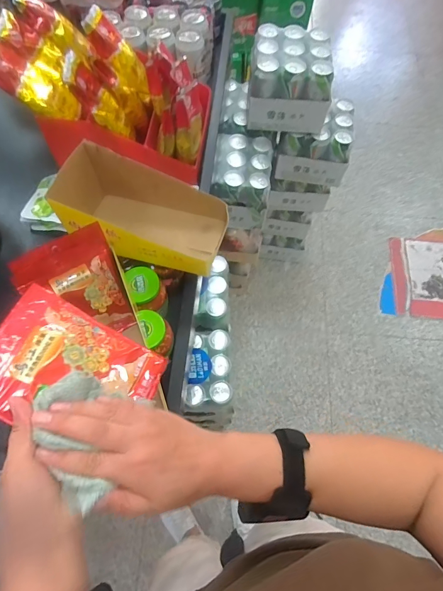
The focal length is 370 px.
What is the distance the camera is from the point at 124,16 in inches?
31.14

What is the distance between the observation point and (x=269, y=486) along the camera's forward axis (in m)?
0.34

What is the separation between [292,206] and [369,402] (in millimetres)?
756

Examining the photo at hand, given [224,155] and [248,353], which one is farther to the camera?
[248,353]

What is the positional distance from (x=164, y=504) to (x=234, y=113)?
3.205ft

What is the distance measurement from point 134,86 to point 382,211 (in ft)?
4.15

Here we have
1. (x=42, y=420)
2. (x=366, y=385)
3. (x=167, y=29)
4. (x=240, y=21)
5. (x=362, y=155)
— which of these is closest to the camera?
(x=42, y=420)

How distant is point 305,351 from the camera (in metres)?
1.44

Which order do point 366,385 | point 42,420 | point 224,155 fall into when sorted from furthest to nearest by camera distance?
point 366,385, point 224,155, point 42,420

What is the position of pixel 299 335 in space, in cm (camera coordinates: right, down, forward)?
(31.1, 15.9, 147.0)

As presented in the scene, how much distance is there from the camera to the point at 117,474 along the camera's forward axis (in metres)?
0.31

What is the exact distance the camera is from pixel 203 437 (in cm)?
36.1

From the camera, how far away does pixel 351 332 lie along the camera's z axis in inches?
58.12

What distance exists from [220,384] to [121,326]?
0.41m

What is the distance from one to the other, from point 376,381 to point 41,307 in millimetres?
1300

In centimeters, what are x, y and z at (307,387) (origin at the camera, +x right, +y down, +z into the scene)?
(31.6, 33.7, 136.4)

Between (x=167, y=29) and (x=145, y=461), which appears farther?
(x=167, y=29)

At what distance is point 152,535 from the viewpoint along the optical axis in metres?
1.18

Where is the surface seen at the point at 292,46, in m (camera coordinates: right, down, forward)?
(0.169, -0.594, 0.884)

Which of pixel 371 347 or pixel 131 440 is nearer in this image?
pixel 131 440

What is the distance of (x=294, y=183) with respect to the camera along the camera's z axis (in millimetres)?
1174

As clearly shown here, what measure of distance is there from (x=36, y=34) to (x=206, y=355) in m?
0.72

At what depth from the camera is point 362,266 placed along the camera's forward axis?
5.025 feet
